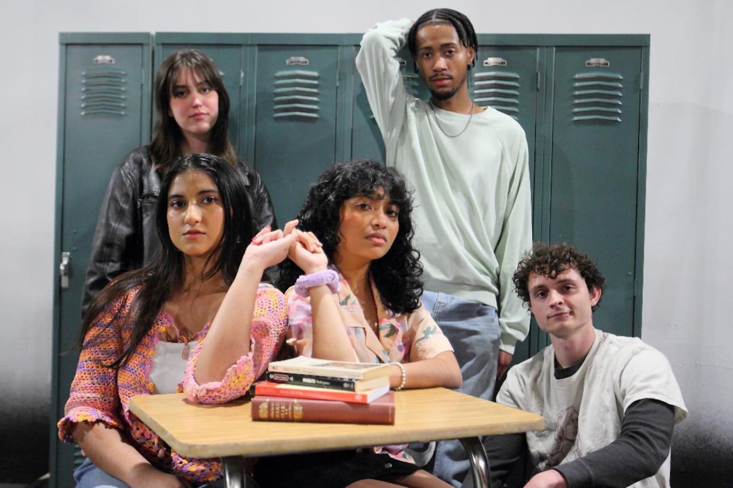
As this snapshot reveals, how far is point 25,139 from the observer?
12.5ft

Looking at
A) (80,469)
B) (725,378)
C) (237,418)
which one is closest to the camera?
(237,418)

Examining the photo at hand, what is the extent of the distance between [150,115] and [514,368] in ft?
5.94

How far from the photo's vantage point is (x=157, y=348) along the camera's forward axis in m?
1.95

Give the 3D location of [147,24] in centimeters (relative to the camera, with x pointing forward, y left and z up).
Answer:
(379, 109, 110)

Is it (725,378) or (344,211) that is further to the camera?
(725,378)

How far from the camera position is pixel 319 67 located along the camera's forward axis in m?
3.15

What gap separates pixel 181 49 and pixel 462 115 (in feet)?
3.92

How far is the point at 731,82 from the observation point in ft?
12.1

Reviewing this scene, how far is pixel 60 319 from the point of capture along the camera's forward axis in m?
3.18

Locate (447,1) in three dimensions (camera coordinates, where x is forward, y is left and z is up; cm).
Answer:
(372, -40, 119)

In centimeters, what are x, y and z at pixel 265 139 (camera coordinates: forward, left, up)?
(317, 42, 44)

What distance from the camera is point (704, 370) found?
368cm

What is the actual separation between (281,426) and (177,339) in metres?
0.60

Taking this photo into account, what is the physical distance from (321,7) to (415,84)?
36.2 inches

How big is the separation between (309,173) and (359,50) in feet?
1.79

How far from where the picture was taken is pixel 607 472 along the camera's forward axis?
202 centimetres

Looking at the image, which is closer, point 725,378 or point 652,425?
point 652,425

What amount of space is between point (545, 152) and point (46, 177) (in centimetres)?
242

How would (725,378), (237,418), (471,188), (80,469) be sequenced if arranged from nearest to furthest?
(237,418)
(80,469)
(471,188)
(725,378)

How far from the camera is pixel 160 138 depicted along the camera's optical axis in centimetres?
302

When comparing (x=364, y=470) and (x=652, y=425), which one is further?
(x=652, y=425)

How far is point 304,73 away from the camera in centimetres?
315
